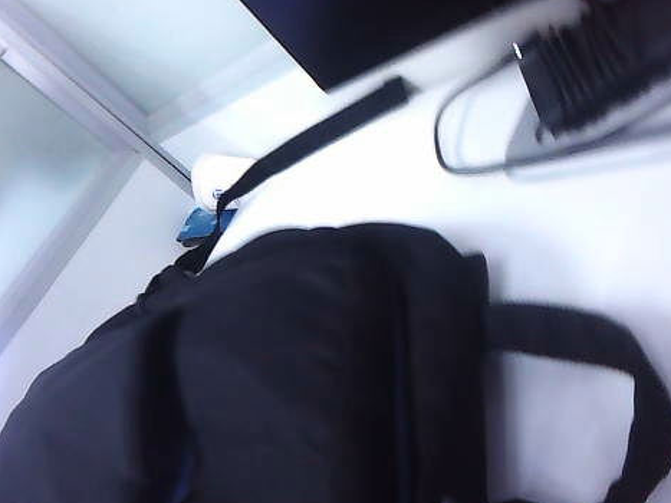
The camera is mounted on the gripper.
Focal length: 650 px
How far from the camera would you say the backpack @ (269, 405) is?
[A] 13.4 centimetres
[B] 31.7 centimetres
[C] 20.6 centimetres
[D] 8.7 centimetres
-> [B] 31.7 centimetres
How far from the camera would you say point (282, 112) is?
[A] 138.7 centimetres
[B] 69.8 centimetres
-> [B] 69.8 centimetres
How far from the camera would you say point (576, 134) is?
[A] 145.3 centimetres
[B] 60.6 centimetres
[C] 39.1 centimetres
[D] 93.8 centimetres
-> [C] 39.1 centimetres
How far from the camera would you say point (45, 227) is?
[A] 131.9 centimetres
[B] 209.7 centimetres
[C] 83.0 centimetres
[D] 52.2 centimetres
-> [C] 83.0 centimetres
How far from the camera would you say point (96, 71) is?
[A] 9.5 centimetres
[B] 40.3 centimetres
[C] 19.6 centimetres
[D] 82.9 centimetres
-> [D] 82.9 centimetres
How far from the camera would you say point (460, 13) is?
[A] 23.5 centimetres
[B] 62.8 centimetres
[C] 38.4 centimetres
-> [C] 38.4 centimetres
